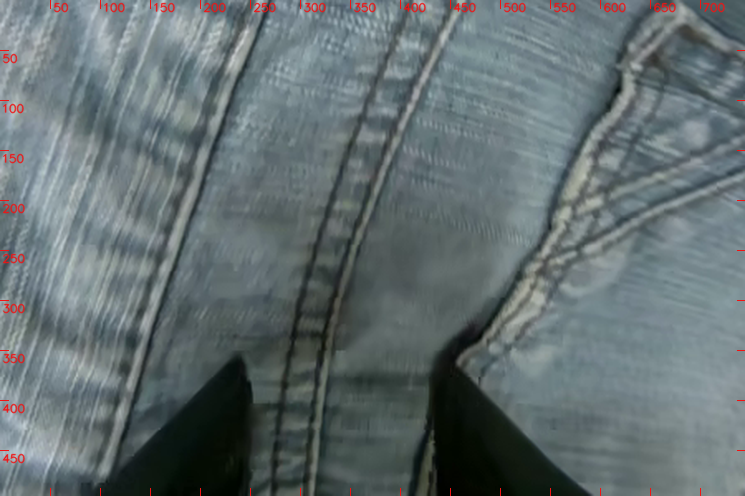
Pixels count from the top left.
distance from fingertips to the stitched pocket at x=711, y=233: 9.4 cm
